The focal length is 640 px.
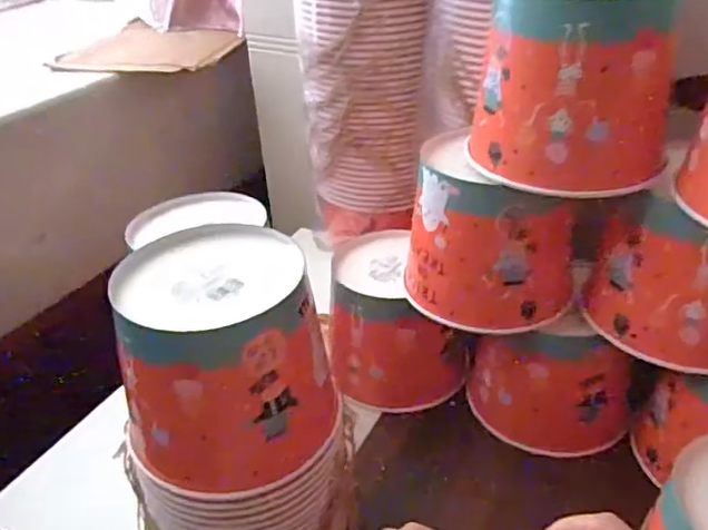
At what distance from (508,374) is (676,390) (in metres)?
0.149

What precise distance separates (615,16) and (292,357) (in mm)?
315

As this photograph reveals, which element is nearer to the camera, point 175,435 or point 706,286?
point 175,435

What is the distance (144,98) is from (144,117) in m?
0.030

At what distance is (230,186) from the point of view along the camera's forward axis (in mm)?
1152

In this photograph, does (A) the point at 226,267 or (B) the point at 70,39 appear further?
(B) the point at 70,39

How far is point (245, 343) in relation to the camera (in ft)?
1.343

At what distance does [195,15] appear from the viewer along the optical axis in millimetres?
1155

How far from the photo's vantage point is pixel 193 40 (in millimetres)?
1157

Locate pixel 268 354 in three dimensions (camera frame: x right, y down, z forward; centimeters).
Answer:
(-5.5, 5.8, 41.9)

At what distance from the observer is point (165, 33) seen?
116.1cm

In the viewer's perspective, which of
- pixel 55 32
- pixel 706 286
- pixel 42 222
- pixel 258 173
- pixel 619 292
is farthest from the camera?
pixel 55 32

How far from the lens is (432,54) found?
63.5cm

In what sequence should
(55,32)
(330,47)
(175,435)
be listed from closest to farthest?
(175,435), (330,47), (55,32)

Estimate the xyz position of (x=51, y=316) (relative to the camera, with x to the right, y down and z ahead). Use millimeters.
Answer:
(-460, 79, 980)

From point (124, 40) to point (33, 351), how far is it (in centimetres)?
55.4

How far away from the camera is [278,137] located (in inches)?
44.70

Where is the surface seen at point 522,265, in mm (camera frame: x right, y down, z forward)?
(140, 0, 536)

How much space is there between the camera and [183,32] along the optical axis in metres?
1.152

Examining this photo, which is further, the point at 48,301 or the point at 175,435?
the point at 48,301

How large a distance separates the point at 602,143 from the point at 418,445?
371 mm

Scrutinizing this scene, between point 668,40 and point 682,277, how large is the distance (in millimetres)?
172

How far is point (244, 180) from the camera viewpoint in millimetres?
1154
